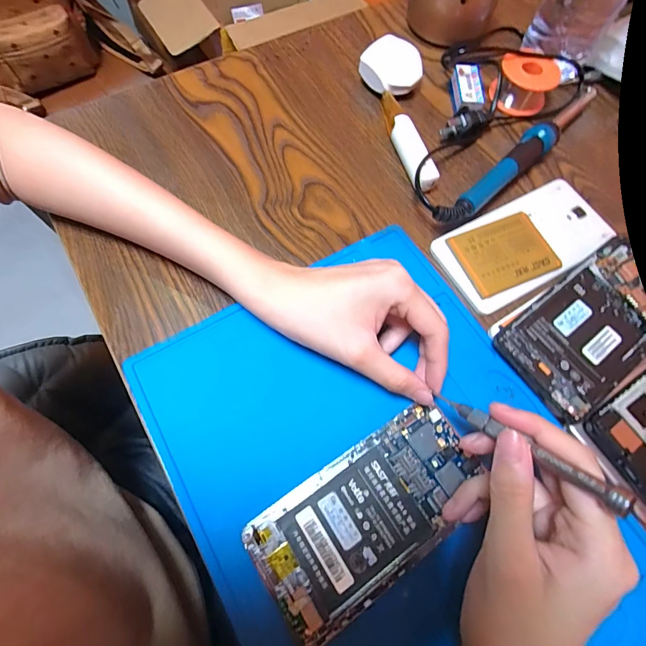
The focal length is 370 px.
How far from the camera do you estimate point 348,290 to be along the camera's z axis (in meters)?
0.214

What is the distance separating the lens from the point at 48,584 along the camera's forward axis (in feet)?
0.750

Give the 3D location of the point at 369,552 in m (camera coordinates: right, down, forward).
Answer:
(0.026, 0.130, 0.210)

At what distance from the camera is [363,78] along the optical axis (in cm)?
35.0

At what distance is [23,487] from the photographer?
272 mm

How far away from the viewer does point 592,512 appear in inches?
6.12

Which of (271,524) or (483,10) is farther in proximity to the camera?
(483,10)

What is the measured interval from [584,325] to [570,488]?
0.457ft

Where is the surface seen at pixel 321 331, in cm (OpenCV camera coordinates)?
(-0.1, 0.5, 21.6)

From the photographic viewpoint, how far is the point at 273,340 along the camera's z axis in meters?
0.259

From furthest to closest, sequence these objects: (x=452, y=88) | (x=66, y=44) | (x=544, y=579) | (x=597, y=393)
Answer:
(x=66, y=44) > (x=452, y=88) > (x=597, y=393) > (x=544, y=579)

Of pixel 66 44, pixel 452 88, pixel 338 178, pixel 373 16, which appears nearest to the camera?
pixel 338 178

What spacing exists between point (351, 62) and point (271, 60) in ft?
0.264

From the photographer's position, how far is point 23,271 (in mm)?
1056

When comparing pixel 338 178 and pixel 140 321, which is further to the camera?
pixel 338 178

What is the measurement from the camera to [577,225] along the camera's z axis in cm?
30.1

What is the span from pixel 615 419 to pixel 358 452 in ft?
0.538

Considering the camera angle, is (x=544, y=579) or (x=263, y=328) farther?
(x=263, y=328)

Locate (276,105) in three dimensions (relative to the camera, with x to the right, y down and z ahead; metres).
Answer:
(-0.044, -0.205, 0.347)

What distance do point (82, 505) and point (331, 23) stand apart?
1.714 feet

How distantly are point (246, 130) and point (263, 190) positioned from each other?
7.2 cm

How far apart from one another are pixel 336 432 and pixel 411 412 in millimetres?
50

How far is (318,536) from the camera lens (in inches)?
8.30
